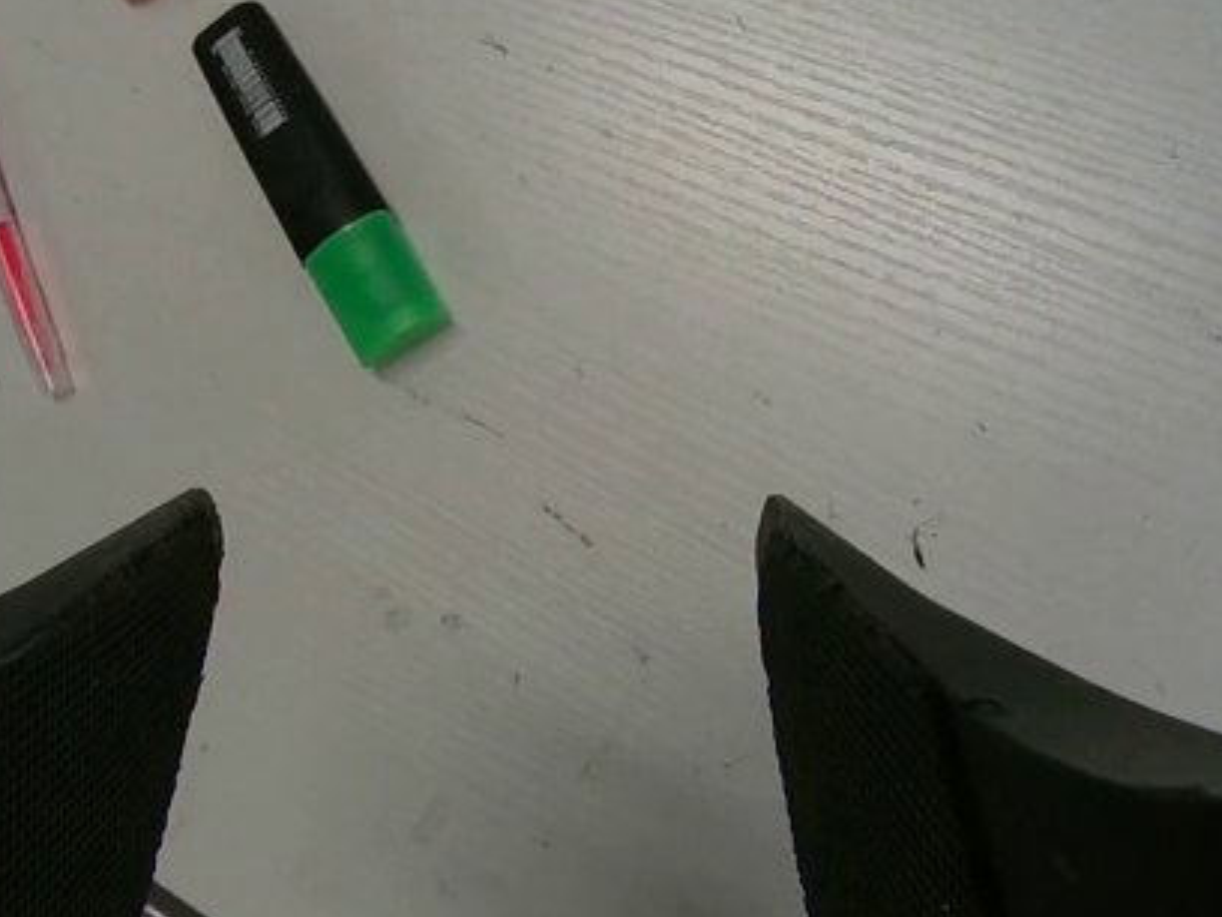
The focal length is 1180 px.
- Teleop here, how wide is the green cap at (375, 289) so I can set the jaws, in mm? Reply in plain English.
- It measures about 25 millimeters.
